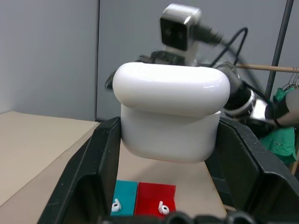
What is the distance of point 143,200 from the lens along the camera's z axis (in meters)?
0.343

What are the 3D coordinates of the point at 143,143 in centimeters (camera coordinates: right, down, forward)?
(-0.3, 1.6, 9.4)

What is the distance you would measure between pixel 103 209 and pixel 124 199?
29.7cm

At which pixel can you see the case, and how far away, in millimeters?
(170, 117), 88 millimeters

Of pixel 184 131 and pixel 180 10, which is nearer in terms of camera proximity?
pixel 184 131

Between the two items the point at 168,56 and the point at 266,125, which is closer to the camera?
the point at 168,56

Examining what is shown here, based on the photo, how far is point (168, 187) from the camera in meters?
0.343

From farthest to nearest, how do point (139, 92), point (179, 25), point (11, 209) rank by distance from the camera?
point (11, 209) > point (179, 25) > point (139, 92)

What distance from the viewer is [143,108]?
8.3 centimetres

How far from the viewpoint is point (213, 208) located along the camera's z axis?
0.324m

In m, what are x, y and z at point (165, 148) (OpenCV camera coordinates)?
(0.008, 0.018, 0.093)

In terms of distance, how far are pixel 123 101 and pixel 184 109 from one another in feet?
0.089

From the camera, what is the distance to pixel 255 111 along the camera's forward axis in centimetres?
36.0

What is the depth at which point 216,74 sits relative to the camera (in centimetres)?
7.8

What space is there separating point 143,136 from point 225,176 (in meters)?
0.042

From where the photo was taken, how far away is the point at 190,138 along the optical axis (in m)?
0.090

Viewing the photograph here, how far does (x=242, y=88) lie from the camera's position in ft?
1.113

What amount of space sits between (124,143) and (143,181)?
32.1 centimetres
